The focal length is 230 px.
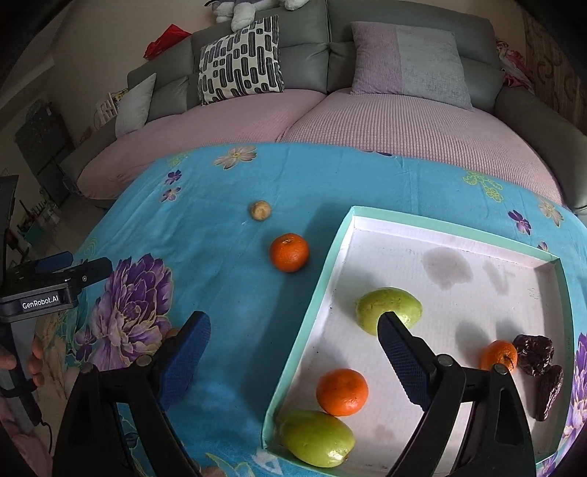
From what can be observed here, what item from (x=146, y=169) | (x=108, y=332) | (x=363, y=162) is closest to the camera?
(x=108, y=332)

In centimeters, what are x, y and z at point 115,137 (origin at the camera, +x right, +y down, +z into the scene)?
(-126.9, -82.4, 107.4)

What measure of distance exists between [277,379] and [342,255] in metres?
0.129

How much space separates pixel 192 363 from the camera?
0.279 feet

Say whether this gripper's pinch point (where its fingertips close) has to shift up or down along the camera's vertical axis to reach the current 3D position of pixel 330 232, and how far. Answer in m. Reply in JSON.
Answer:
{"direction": "up", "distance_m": 0.059}

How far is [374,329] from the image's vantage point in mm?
147

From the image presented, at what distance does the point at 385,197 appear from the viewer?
0.261 meters

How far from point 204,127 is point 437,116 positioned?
64.7cm

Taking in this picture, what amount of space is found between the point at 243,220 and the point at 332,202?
0.114 metres

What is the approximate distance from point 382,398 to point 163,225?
0.353 metres

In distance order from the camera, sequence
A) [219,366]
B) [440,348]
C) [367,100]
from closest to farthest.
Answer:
1. [440,348]
2. [219,366]
3. [367,100]

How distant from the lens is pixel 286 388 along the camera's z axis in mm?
140

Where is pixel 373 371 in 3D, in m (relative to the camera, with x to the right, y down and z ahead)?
(0.063, 0.093, 0.150)

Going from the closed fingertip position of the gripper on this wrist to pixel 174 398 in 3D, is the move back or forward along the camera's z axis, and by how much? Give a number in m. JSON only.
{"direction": "back", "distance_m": 0.065}

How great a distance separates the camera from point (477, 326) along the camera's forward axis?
0.144 metres

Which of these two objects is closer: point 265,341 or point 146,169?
point 265,341

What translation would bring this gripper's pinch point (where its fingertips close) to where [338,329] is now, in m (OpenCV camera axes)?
(0.037, 0.028, 0.048)

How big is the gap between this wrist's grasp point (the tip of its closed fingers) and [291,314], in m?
0.068

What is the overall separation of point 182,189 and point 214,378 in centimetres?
32.1

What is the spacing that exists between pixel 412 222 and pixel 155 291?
0.298 metres

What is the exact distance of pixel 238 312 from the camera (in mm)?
204

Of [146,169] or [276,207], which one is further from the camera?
[146,169]

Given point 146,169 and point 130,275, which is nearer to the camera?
point 130,275

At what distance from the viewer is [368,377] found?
148 millimetres

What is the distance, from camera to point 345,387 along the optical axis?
0.124 meters

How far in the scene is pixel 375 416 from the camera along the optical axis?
0.128 m

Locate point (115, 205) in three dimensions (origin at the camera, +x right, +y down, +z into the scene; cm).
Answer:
(-39.7, -10.5, 38.1)
